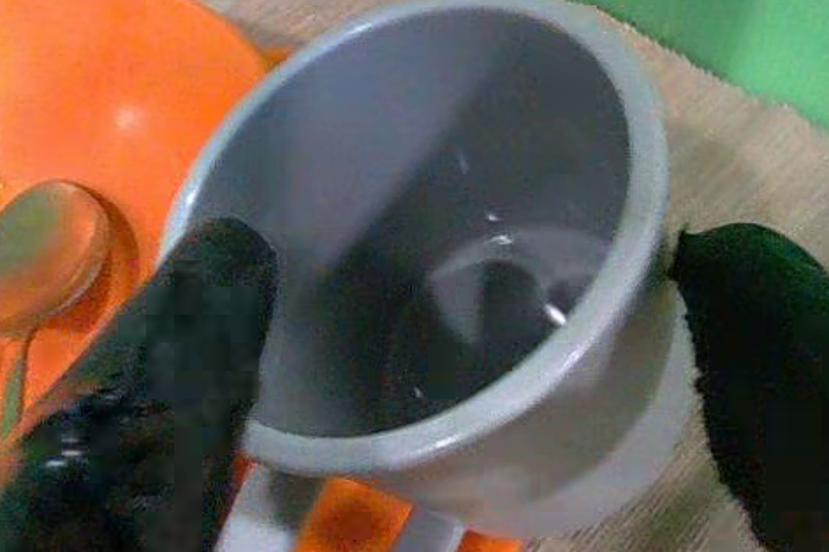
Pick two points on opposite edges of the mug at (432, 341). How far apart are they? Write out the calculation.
Actual span ≈ 9.2 cm
Endpoints: (394, 7), (456, 546)
Span in pixels = √((456 - 394)² + (546 - 7)²) = 543 px
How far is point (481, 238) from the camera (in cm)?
16.0
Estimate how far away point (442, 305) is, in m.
0.159
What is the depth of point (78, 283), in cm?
19.5
